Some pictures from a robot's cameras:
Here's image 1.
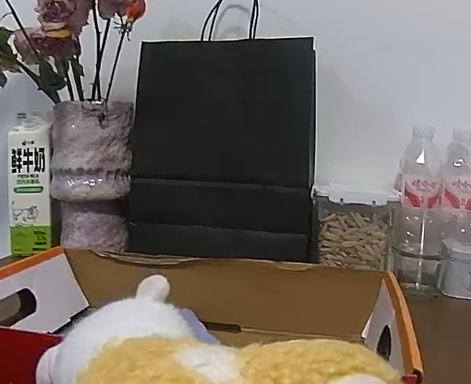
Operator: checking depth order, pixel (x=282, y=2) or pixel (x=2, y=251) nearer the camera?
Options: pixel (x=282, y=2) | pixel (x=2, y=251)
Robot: pixel (x=282, y=2)
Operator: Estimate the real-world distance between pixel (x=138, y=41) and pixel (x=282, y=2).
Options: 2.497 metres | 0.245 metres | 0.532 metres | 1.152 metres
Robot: 0.245 metres
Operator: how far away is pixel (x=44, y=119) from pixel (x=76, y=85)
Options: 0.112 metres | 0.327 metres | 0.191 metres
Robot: 0.112 metres
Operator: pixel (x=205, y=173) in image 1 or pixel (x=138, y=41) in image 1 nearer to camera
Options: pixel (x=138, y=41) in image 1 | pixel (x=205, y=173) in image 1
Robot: pixel (x=205, y=173) in image 1
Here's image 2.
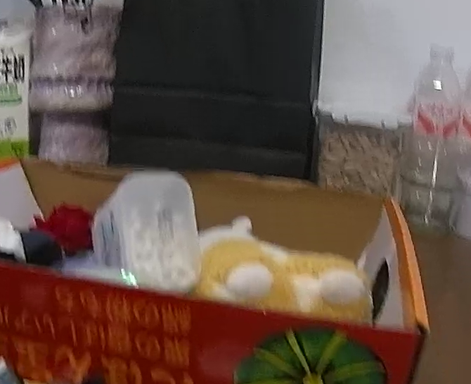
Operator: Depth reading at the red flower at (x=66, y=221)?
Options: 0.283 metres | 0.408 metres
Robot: 0.408 metres
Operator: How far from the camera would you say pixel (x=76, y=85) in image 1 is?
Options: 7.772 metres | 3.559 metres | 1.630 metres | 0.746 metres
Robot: 0.746 metres
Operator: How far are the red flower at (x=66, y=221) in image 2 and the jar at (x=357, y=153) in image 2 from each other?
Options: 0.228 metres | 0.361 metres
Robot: 0.361 metres
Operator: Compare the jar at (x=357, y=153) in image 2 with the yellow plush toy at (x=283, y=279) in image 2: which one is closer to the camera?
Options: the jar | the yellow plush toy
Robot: the yellow plush toy
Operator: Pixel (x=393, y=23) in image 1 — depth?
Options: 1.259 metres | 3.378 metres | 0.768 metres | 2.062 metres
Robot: 0.768 metres
